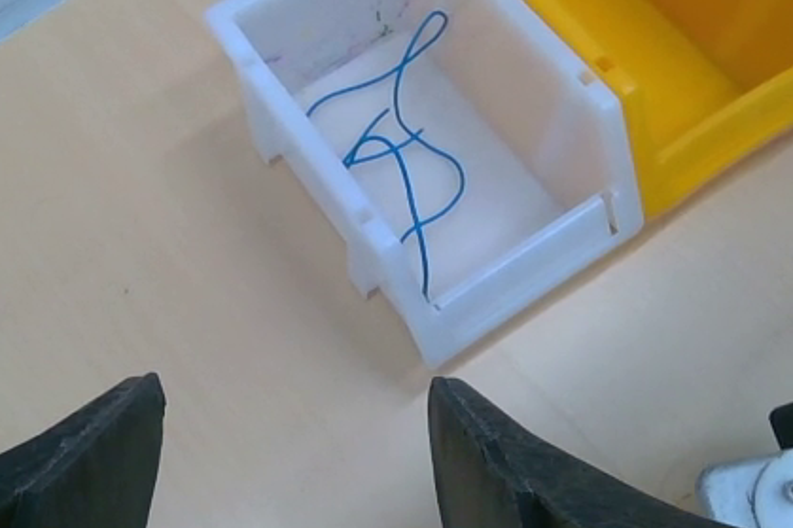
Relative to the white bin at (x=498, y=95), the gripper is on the left.
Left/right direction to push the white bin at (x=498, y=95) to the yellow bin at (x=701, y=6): right.
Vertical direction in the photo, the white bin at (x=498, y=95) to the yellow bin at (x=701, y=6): up.
